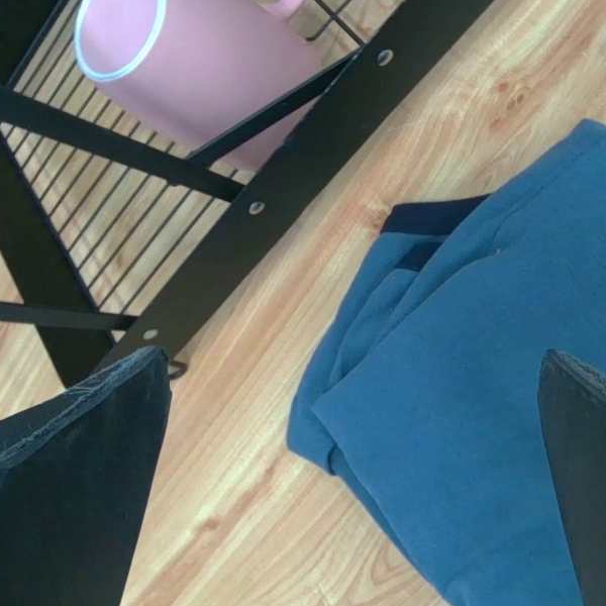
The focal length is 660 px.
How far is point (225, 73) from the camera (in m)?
0.30
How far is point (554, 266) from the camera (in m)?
0.27
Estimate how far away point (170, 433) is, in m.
0.42
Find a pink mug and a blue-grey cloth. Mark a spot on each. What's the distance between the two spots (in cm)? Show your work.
Pink mug: pixel (192, 53), depth: about 28.5 cm
Blue-grey cloth: pixel (605, 265), depth: about 25.9 cm
Offset in the image plane: about 19.4 cm
Depth offset = 28.5 - 25.9 = 2.6 cm
Distance = sqrt(offset in the image plane^2 + depth offset^2) = sqrt(19.4^2 + 2.6^2) = 19.6 cm
